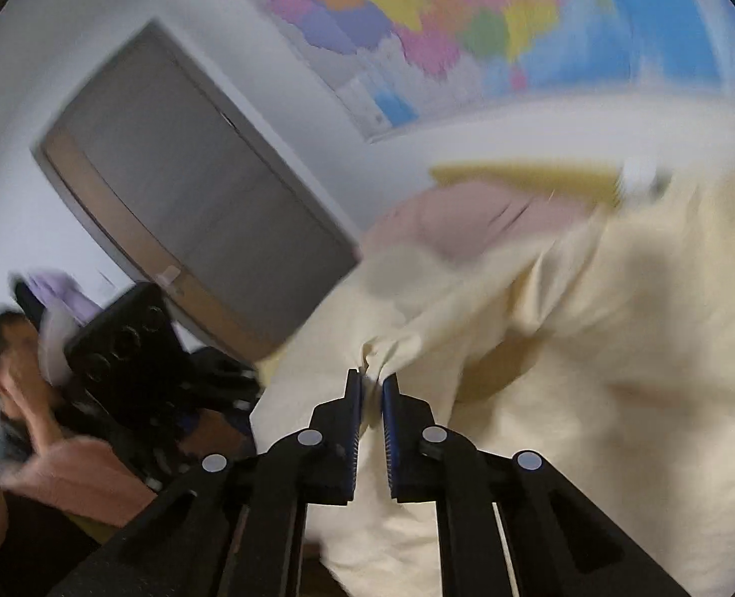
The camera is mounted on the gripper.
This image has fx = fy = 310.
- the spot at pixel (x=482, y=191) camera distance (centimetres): 45.9
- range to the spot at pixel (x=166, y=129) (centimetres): 103.0
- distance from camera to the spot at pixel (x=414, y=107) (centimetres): 45.8
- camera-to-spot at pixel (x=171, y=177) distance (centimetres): 113.1
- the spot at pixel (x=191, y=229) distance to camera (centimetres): 126.0
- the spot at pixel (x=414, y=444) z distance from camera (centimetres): 7.7
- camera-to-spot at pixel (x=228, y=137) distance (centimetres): 116.2
